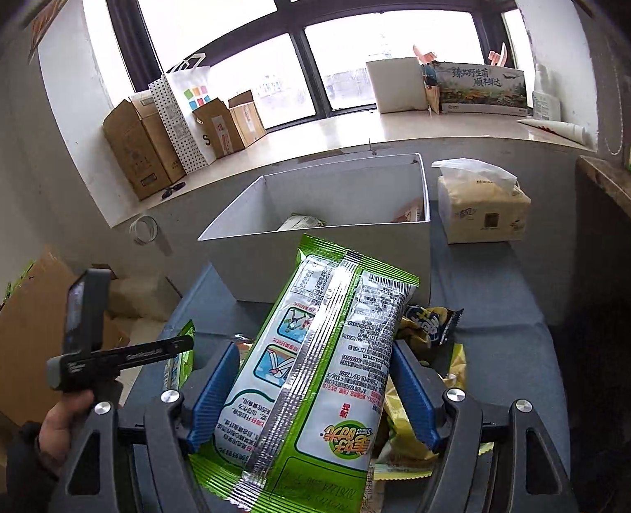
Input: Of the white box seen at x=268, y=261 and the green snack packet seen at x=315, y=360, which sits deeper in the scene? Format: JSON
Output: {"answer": "white box"}
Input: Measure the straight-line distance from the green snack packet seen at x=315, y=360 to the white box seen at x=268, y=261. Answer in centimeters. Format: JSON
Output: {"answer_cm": 21.0}
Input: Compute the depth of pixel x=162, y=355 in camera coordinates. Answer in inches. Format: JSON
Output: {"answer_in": 7.7}
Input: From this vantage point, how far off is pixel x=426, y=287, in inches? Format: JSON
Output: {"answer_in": 10.0}
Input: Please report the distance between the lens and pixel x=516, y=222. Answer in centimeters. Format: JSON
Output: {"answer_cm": 28.7}
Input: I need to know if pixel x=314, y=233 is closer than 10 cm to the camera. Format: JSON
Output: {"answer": false}
